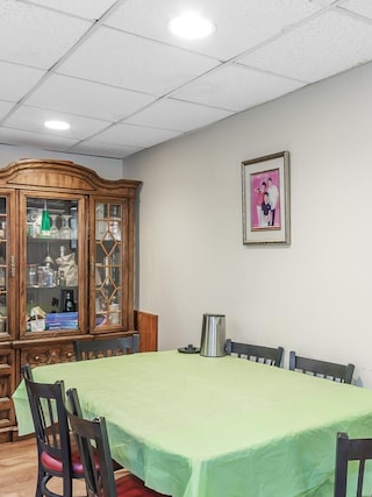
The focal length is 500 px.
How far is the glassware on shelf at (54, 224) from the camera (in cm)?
401.2
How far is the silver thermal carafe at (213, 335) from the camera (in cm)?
295.5
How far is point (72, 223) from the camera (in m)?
4.066
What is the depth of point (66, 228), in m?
4.055
